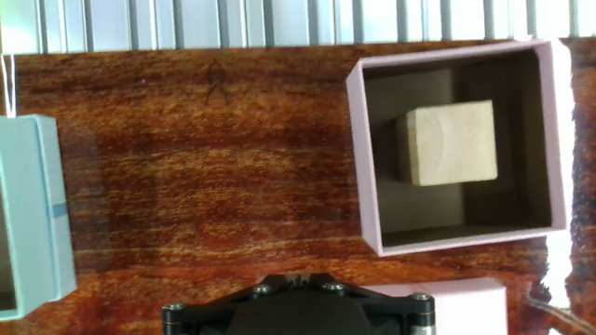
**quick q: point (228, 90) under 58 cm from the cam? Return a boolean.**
True

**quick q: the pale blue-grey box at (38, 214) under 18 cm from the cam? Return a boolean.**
False

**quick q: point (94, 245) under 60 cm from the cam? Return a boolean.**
True

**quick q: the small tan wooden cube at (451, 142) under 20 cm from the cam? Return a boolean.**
False

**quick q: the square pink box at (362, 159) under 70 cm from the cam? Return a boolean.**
True

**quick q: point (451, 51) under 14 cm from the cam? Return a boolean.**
False

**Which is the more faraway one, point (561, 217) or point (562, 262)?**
Point (562, 262).

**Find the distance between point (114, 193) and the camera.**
37.9 cm.

